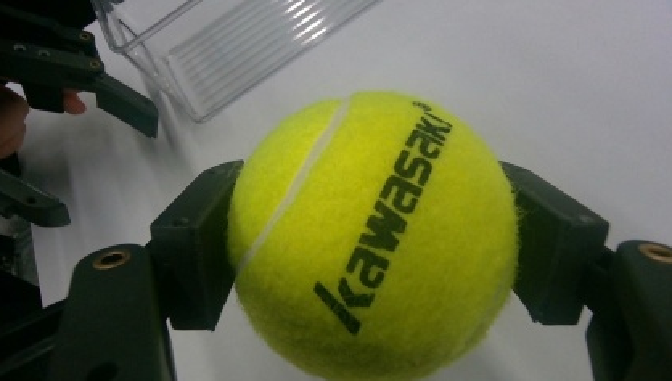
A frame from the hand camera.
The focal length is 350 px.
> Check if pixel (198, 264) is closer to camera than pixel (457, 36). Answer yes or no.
yes
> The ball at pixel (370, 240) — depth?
The camera is 0.063 metres from the ball at pixel (370, 240).
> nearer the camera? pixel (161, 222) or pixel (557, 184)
That would be pixel (161, 222).
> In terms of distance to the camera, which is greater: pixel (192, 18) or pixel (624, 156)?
The farther one is pixel (192, 18).
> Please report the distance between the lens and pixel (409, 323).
The camera is 0.063 metres from pixel (409, 323).
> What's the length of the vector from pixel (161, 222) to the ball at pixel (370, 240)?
My estimate is 0.042 metres.
